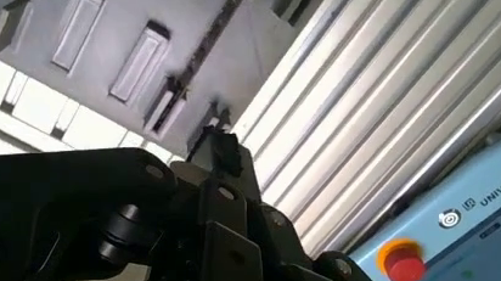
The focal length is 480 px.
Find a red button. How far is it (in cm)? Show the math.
Location: (404, 264)
Edge pixels: (388, 276), (418, 256)
Size in the image = sqrt((418 - 388)^2 + (276 - 256)^2) = 36 px
Real size: about 2.8 cm
Distance from the camera = focal length * real size / size in the image = 480 * 2.8 / 36 = 37.3 cm
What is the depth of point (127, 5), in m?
0.305
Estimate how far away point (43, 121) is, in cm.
35.1
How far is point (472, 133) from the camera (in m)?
0.369
